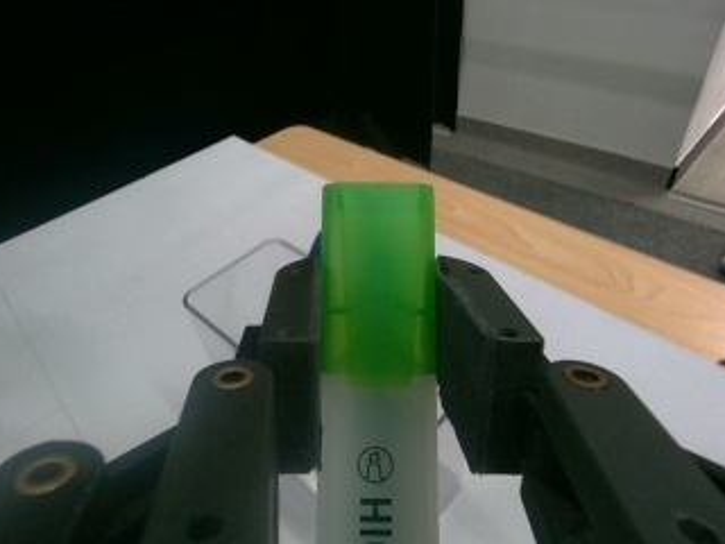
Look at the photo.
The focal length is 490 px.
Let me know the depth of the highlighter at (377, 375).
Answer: Estimated at 8 centimetres.
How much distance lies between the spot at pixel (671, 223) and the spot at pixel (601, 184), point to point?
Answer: 24 centimetres
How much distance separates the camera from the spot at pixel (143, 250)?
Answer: Maybe 43 centimetres.
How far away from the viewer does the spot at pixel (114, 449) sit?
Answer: 28 centimetres or so.
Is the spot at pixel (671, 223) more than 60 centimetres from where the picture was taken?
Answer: Yes.
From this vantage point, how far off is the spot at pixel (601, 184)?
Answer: The depth is 156 centimetres.
